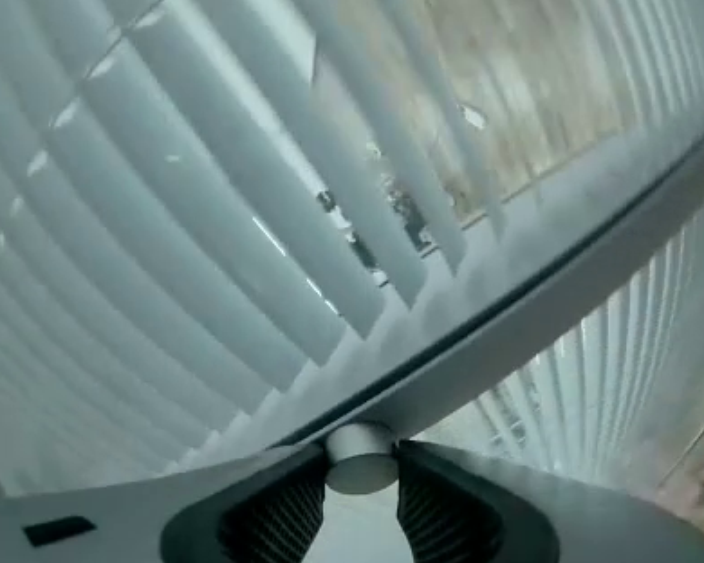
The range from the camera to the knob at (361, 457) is 94 mm.
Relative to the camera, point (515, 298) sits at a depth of 99 mm.
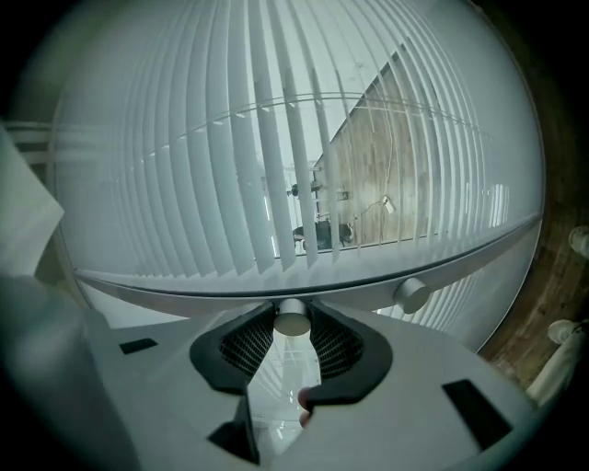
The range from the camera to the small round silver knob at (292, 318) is 101 mm.
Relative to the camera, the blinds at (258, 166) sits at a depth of 111 mm.
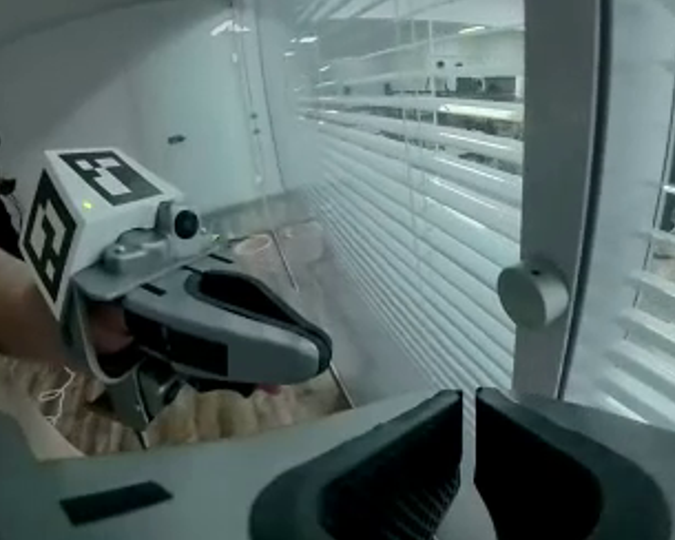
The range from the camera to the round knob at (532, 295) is 127 mm.
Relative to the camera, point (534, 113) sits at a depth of 101 mm.
